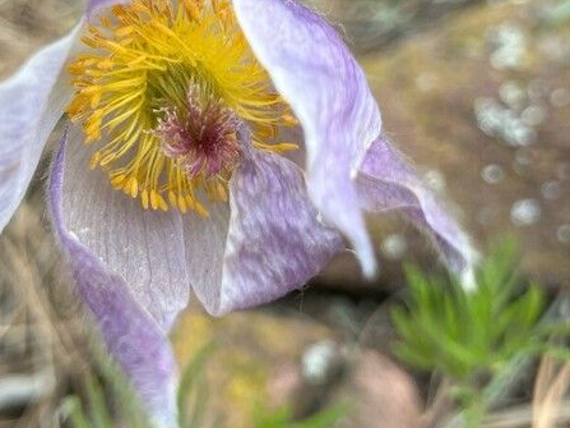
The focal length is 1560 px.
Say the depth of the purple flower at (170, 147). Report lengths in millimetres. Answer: approximately 181 millimeters
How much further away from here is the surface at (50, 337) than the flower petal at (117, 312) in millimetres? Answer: approximately 63 millimeters
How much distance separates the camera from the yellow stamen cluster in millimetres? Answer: approximately 186 millimeters
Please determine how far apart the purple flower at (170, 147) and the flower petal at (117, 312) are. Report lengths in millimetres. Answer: approximately 23 millimeters
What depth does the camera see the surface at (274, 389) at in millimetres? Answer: approximately 210 millimeters
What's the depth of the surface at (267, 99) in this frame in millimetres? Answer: approximately 185 millimeters
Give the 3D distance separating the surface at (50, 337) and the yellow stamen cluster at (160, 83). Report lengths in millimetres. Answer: approximately 58 millimeters
